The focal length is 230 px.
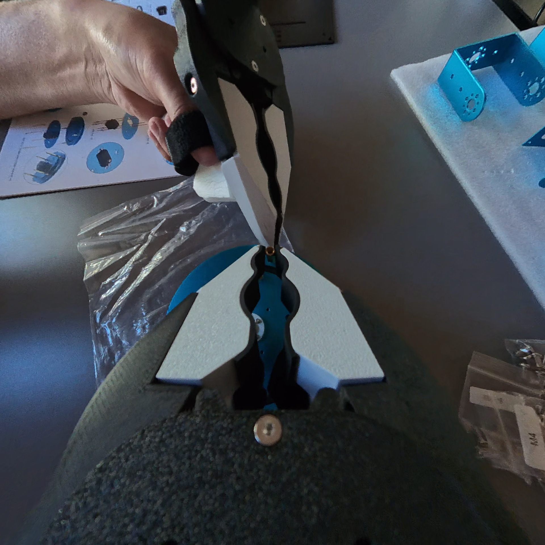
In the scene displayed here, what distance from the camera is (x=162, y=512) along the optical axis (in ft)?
0.129

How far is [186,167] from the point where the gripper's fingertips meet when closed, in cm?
8.1

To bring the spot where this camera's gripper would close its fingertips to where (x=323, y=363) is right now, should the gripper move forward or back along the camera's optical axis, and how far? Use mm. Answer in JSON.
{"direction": "back", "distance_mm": 85}

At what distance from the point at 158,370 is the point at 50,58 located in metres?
0.297

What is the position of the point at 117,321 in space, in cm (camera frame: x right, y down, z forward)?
(-12.5, 4.0, 18.5)

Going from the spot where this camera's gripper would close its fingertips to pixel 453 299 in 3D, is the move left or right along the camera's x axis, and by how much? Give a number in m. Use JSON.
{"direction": "right", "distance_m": 0.134}

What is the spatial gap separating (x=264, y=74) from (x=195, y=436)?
0.636 ft

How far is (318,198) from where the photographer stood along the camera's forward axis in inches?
8.00

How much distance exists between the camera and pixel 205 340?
0.075m

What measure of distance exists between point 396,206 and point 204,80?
166 millimetres

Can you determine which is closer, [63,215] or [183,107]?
[183,107]

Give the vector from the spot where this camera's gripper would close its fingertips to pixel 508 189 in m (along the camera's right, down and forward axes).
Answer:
(0.194, -0.052, 0.035)

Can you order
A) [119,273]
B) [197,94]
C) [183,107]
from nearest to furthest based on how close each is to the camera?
[197,94]
[183,107]
[119,273]

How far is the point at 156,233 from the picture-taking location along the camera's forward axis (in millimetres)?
206

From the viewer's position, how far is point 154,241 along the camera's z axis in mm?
203

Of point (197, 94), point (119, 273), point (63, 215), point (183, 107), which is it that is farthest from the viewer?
point (63, 215)

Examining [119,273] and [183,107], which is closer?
[183,107]

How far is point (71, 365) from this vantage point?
177mm

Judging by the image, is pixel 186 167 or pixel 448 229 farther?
pixel 448 229

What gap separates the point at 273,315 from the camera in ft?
0.495

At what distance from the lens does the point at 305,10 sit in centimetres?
27.7

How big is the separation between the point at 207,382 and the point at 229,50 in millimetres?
165

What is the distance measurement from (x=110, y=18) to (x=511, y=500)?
39.0cm

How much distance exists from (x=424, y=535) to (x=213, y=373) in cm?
5.2

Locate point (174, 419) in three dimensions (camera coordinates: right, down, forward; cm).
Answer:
(-2.2, 3.3, 5.1)

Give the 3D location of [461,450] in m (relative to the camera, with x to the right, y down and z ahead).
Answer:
(0.041, 0.039, 0.050)

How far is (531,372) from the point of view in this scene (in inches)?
5.80
